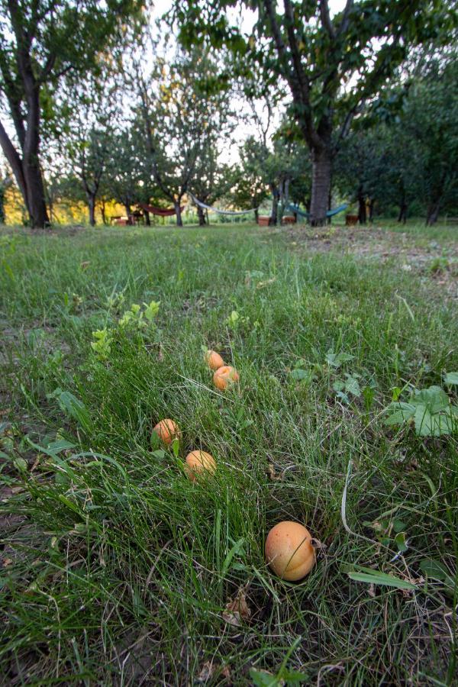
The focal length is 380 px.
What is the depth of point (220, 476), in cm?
33.9
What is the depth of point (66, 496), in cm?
33.9
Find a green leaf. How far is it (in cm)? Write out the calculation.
Location: (381, 578)
Edges: (348, 572), (416, 586)
Apparent size = sqrt((416 - 348)^2 + (586 - 572)^2) = 69 px
Real size: about 5.4 cm
Depth = focal length * real size / apparent size = 380 * 5.4 / 69 = 29.7 cm
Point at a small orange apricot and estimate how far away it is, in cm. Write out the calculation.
Location: (290, 550)
Edges: (284, 520), (295, 579)
Apparent size = sqrt((295 - 284)^2 + (579 - 520)^2) = 60 px
Real size: about 5.0 cm
Depth = focal length * real size / apparent size = 380 * 5.0 / 60 = 31.7 cm
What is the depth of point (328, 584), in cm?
31.1
